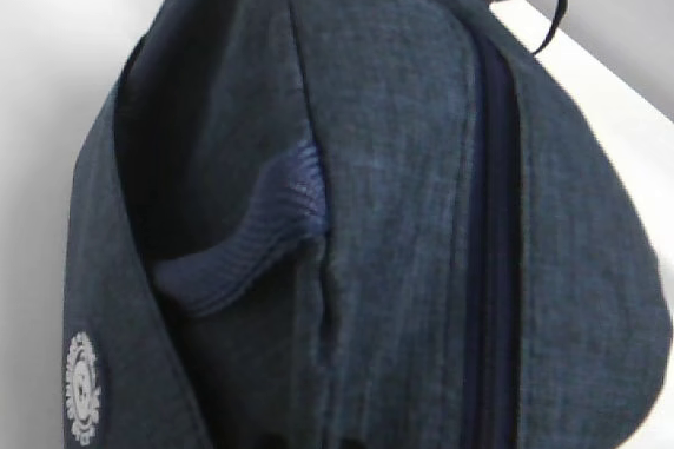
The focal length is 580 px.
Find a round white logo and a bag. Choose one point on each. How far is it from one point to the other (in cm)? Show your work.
Round white logo: at (83, 391), depth ≈ 19.8 cm
Bag: at (361, 256), depth ≈ 11.8 cm
Gap across the image ≈ 10.2 cm
Depth gap = 19.8 - 11.8 = 8.0 cm
Distance = √(gap across the image² + depth gap²) = √(10.2² + 8.0²) = 13.0 cm
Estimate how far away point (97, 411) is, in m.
0.186
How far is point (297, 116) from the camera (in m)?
0.128
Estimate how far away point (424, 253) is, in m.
0.129
